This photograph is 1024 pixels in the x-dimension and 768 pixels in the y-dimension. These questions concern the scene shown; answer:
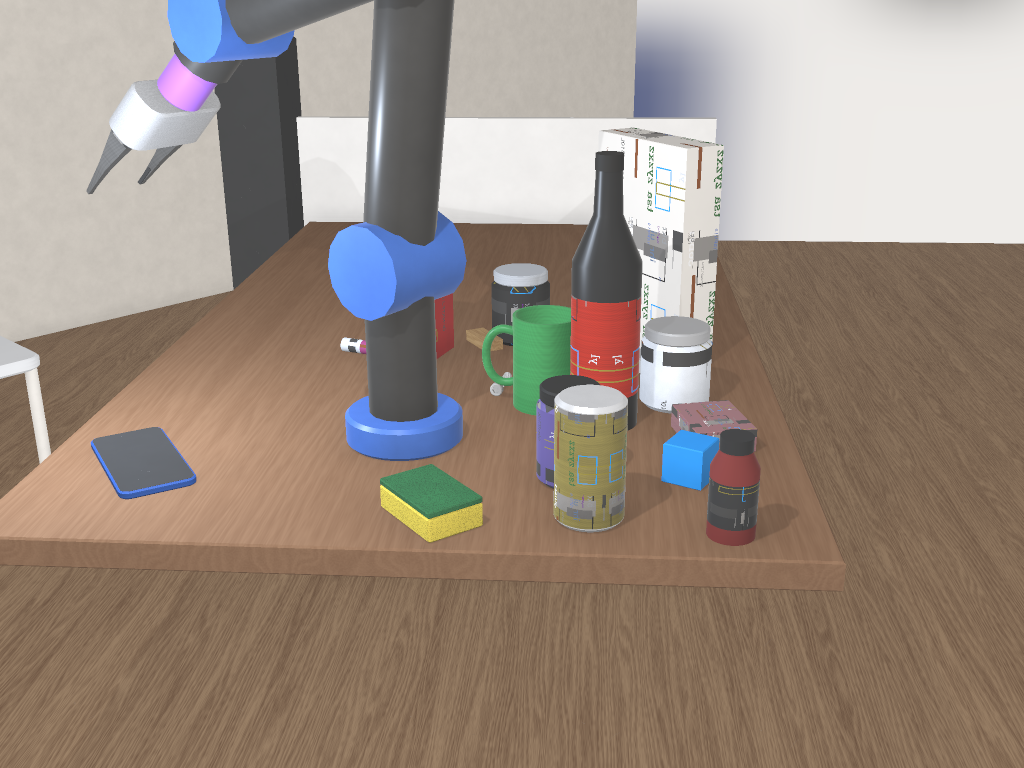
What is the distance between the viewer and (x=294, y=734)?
79.61 inches

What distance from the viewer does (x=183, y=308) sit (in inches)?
178.95

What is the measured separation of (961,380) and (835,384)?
1.398 ft

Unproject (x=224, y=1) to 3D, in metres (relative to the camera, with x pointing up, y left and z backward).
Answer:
(0.415, 0.312, -1.217)

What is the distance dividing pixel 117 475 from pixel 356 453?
24.0 centimetres

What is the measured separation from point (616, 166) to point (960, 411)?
8.680ft

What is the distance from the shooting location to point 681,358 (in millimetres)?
1262

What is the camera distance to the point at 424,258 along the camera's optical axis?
3.683ft

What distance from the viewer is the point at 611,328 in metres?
1.19

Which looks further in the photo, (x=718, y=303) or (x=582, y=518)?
(x=718, y=303)

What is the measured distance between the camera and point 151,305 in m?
4.53

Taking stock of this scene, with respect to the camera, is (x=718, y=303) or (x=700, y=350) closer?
(x=700, y=350)

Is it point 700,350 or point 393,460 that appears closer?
point 393,460

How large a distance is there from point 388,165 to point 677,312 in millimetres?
471

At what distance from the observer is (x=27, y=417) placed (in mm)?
3454

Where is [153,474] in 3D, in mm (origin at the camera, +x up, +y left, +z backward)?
(-91, 359, -1126)

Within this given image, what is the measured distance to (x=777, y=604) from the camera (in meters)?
2.42
